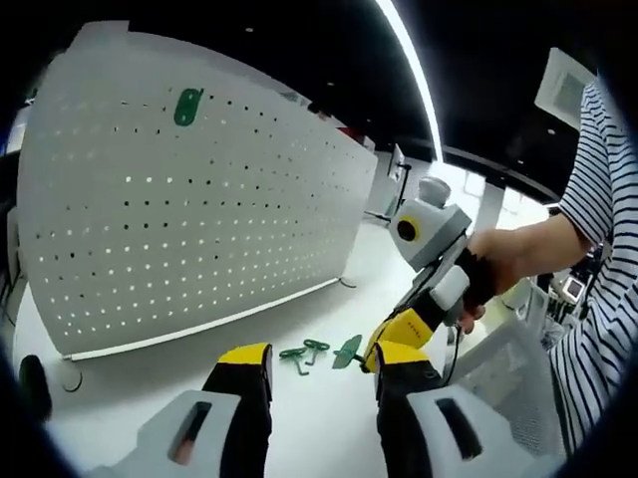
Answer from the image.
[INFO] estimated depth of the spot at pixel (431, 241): 18.4 cm
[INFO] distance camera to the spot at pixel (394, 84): 232.1 cm
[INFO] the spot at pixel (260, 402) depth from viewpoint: 6.1 cm
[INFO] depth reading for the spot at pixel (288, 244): 38.9 cm
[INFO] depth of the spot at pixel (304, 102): 273.3 cm
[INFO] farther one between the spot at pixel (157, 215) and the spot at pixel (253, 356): The spot at pixel (157, 215)
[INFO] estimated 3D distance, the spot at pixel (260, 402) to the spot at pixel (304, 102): 352.8 cm
